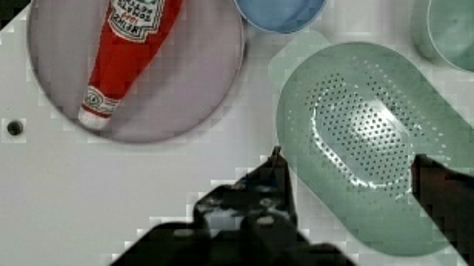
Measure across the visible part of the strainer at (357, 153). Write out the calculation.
Real size ≈ 17.4 cm
Endpoints: (316, 192), (430, 85)
Size in the image = sqrt((430 - 316)^2 + (192 - 85)^2) = 156 px
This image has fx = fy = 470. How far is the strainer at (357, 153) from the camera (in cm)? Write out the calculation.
Distance from the camera = focal length * real size / size in the image = 470 * 17.4 / 156 = 52.4 cm
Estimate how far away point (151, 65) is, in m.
0.57
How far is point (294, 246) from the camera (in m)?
0.09
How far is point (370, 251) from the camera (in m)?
0.59
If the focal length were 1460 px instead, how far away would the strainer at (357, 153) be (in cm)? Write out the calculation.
Distance from the camera = focal length * real size / size in the image = 1460 * 17.4 / 156 = 162.8 cm
